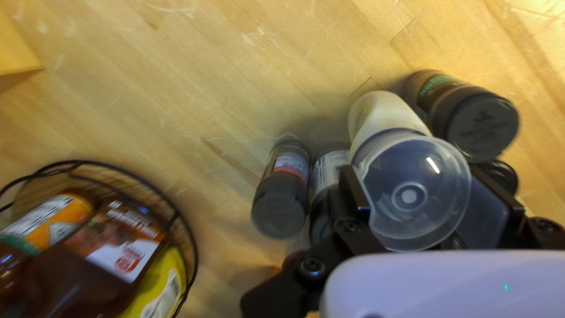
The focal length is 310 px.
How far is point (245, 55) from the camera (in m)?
0.29
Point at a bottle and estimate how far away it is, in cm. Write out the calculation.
Pixel: (279, 209)
Opposite edges: (258, 184), (307, 194)
Size in the image = sqrt((307 - 258)^2 + (194 - 184)^2) = 50 px
Real size: about 3.8 cm
Distance = focal length * real size / size in the image = 310 * 3.8 / 50 = 23.6 cm
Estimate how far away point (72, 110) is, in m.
0.33
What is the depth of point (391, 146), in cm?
15.7
